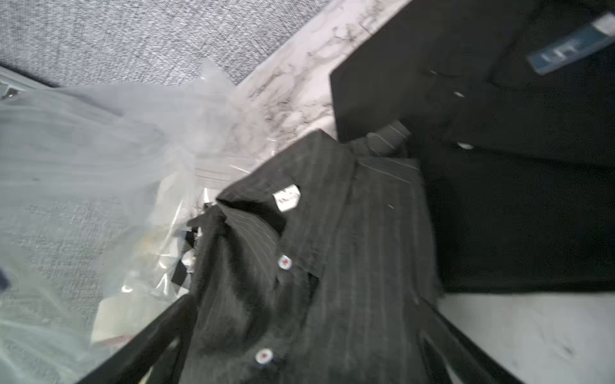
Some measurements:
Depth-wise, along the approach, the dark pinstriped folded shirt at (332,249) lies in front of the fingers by 2.9in.
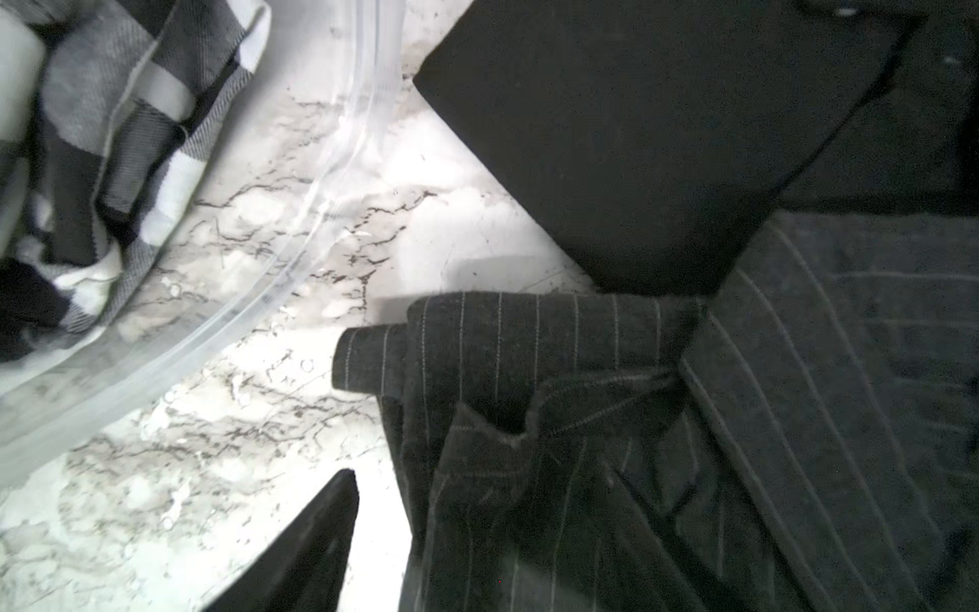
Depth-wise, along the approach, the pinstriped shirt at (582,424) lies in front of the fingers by 0.5in.
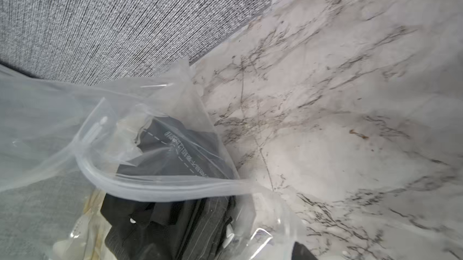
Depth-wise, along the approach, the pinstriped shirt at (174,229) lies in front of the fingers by 4.4in.
